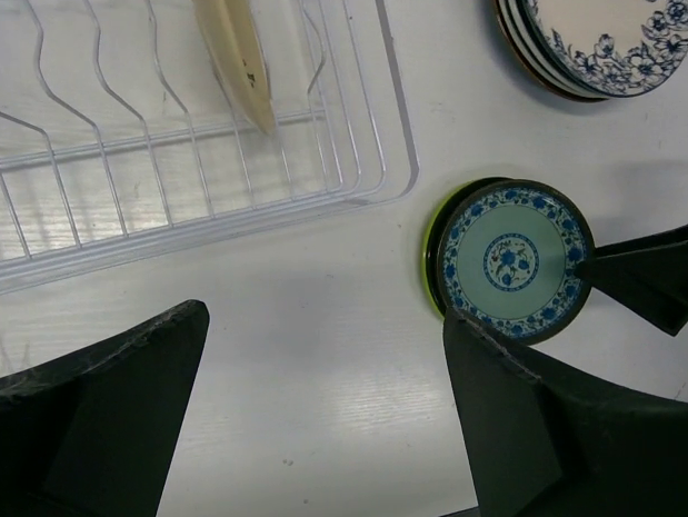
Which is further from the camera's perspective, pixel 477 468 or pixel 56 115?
pixel 56 115

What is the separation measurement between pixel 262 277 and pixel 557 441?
296 millimetres

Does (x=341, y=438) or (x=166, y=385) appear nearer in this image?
(x=166, y=385)

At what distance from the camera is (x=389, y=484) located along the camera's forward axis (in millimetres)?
395

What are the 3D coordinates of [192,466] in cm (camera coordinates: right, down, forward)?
(-11.8, 16.3, 33.6)

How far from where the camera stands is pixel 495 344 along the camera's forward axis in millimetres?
105

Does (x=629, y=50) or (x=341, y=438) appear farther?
(x=629, y=50)

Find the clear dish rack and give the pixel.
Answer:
(394, 161)

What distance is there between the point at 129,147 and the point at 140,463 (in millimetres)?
269

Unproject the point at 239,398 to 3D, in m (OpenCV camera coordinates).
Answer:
(-0.084, 0.112, 0.346)

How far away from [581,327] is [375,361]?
243 millimetres

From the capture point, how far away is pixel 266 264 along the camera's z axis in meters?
0.350

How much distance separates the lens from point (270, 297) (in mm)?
352

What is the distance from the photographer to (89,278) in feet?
1.008

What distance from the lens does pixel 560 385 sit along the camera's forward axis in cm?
7.9

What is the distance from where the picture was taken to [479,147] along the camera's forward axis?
415 millimetres

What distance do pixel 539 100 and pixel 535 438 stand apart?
1.434 ft

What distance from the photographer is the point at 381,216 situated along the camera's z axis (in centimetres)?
38.3
